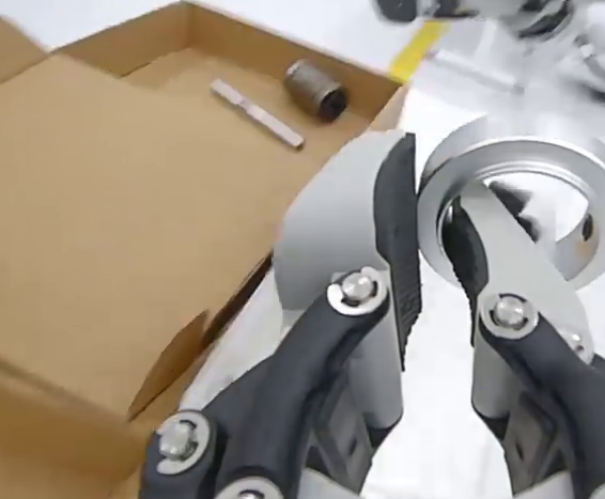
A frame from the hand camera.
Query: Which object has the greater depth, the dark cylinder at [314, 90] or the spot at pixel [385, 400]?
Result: the dark cylinder at [314, 90]
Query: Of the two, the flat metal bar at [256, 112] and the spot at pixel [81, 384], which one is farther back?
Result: the flat metal bar at [256, 112]
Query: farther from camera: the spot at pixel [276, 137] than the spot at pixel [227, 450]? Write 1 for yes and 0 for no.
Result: 1
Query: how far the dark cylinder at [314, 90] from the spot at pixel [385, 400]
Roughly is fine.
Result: 0.56 metres
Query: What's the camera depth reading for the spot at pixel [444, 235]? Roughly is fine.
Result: 0.13 metres
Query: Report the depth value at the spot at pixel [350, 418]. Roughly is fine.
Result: 0.09 metres
